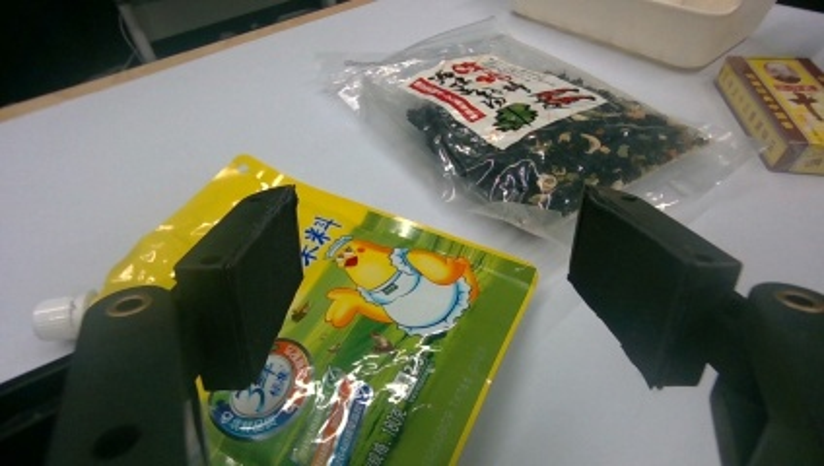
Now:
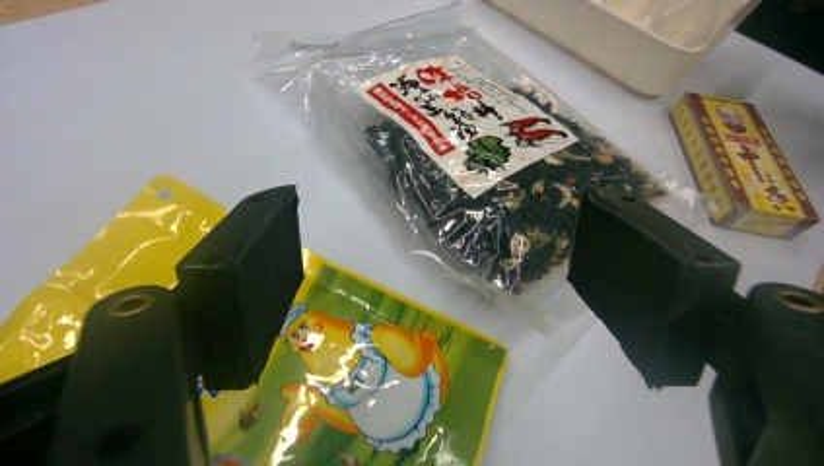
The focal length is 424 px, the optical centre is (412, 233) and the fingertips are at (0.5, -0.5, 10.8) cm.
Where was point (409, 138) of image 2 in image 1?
[443, 111]
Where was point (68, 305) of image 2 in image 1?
[170, 248]
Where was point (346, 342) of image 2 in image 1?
[385, 261]
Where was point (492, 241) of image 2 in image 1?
[520, 182]
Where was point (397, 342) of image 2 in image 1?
[431, 262]
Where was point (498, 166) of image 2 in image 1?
[525, 124]
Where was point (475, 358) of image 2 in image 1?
[506, 277]
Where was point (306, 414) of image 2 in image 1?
[347, 309]
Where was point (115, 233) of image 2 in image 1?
[207, 196]
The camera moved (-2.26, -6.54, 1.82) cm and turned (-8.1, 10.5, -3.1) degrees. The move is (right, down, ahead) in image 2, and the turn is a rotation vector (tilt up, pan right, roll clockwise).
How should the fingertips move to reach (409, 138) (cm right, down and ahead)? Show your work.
Match in image 1: (443, 111)
Lens distortion: small
With the camera's turn undone = (443, 111) rotated by (8.1, -10.5, 3.1) degrees = (373, 42)
Shift in y = 42 - 138 = -96 px
Pixels from centre = 42 - 233 = -191 px
Depth = (focal length · move down - pixels from centre · move ahead) / shift = (424 · (-6.54) - (-191) · 1.82) / (-96) = (-2772.96 - (-347.62)) / (-96) = -2425.34 / (-96) = 25.3 cm
Right of the camera = (x - centre x) · depth / focal length = (409 - 412) · 25.3 / 424 = -0.2 cm
Down from the camera = (y - centre y) · depth / focal length = (138 - 233) · 25.3 / 424 = -5.7 cm
Offset = (right, down, depth) - fingertips = (-0.2, -5.7, 25.3) - (0.5, -0.5, 10.8) = (-0.7, -5.2, 14.5) cm
If I closed now, would that point be between the fingertips? no
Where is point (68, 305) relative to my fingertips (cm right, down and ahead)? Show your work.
Match in image 1: (170, 248)
Lens distortion: small
With the camera's turn undone = (170, 248) rotated by (8.1, -10.5, 3.1) degrees = (52, 168)
Shift in y = 168 - 305 = -137 px
Pixels from centre = 168 - 233 = -65 px
Depth = (focal length · move down - pixels from centre · move ahead) / shift = (424 · (-6.54) - (-65) · 1.82) / (-137) = (-2772.96 - (-118.3)) / (-137) = -2654.66 / (-137) = 19.4 cm
Right of the camera = (x - centre x) · depth / focal length = (68 - 412) · 19.4 / 424 = -15.7 cm
Down from the camera = (y - centre y) · depth / focal length = (305 - 233) · 19.4 / 424 = 3.3 cm
Offset = (right, down, depth) - fingertips = (-15.7, 3.3, 19.4) - (0.5, -0.5, 10.8) = (-16.2, 3.8, 8.6) cm
If I closed now, would that point be between the fingertips? no
